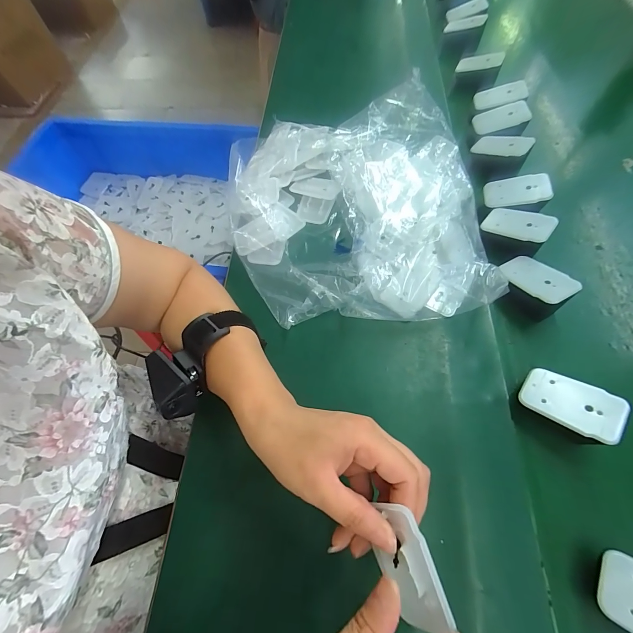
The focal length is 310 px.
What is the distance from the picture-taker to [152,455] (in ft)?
0.997

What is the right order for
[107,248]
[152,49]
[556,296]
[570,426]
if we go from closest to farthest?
[107,248], [570,426], [556,296], [152,49]

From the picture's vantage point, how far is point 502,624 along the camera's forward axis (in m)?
0.221

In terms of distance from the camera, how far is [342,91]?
0.667 m

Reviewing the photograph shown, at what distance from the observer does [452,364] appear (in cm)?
30.9

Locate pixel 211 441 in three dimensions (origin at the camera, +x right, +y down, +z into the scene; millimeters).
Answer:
(-97, 115, 290)

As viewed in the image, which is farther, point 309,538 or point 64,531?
point 309,538

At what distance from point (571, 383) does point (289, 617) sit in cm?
29.5

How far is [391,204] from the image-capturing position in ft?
1.231

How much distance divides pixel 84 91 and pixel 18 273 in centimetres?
227.5

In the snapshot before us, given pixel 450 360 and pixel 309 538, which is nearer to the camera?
pixel 309 538

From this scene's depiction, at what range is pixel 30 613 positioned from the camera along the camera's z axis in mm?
177

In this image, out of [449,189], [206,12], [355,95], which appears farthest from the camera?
[206,12]

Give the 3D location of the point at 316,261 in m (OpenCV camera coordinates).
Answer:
(0.000, -0.066, 0.375)

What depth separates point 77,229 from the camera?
0.685 ft

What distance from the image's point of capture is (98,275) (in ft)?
0.718

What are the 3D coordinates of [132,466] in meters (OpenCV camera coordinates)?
(-0.173, 0.141, 0.295)

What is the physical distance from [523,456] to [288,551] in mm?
220

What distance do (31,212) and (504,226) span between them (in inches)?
16.42

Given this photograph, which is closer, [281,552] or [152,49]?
[281,552]

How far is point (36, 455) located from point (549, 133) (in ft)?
2.160

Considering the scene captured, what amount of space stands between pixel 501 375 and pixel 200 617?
322 mm

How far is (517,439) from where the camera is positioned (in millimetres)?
282
